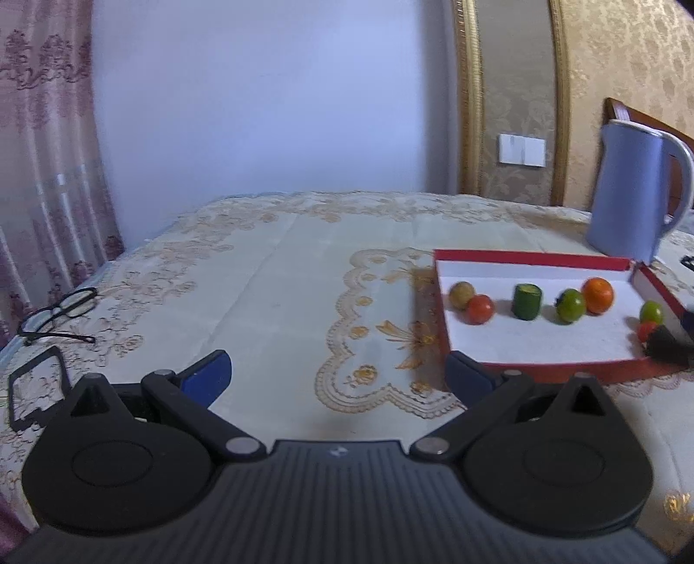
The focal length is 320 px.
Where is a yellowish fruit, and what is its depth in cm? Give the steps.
Pixel: (461, 294)
Edges: (452, 306), (469, 282)
Size in pixels = √((469 − 452)² + (306 − 282)²) = 29 px
Physical size ≈ 2.8 cm
Distance = focal length × physical size ÷ size in pixels = 320 × 2.8 ÷ 29 = 30.9 cm
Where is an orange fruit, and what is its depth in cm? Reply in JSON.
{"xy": [597, 295], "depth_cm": 26.4}
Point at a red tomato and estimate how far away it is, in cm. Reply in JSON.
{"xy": [480, 309], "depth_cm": 28.0}
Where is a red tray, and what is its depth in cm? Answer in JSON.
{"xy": [520, 257], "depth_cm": 34.5}
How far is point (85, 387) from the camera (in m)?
0.07
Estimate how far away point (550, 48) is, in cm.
65.5
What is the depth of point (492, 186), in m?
0.88
